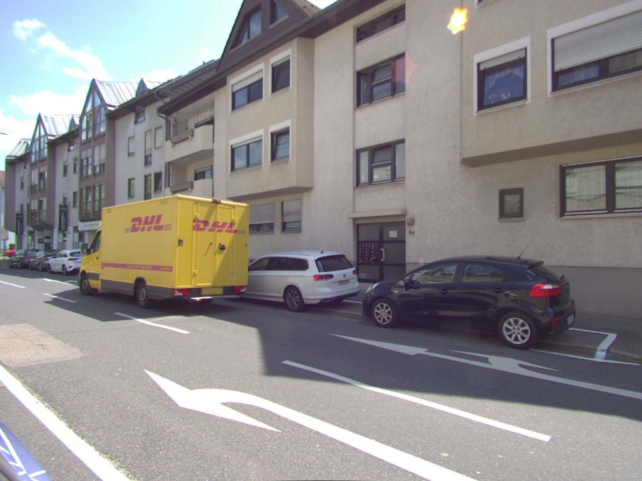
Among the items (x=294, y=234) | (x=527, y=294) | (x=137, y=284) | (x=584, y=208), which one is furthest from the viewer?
(x=294, y=234)

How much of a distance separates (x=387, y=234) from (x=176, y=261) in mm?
6962

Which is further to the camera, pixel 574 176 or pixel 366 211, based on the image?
pixel 366 211

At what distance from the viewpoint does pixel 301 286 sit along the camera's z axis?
9.97 metres

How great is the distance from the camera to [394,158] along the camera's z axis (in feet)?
42.7

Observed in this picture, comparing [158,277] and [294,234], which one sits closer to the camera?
[158,277]

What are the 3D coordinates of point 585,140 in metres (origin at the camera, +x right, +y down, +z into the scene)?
(5.75, -2.13, 8.69)

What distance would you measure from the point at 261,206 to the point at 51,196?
93.4 feet

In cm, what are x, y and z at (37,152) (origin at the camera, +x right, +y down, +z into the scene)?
(-2672, -806, 3780)

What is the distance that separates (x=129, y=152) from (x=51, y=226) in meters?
14.8

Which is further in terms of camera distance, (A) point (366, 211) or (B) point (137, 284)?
(A) point (366, 211)

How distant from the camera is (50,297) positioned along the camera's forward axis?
41.0 ft

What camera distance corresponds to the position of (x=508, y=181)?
10.7 meters

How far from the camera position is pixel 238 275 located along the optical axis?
1020 cm

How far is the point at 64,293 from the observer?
13.7m

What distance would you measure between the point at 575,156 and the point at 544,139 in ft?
2.75

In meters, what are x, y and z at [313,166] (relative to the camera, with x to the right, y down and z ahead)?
(-0.29, -2.78, 15.39)

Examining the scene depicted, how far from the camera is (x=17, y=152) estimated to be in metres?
44.8

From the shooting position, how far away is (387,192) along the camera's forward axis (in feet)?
43.1

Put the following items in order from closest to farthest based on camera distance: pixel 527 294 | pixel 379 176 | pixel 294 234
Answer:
pixel 527 294 < pixel 379 176 < pixel 294 234

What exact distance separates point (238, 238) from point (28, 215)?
138 feet

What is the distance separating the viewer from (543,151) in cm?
949

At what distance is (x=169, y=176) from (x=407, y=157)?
1677 centimetres
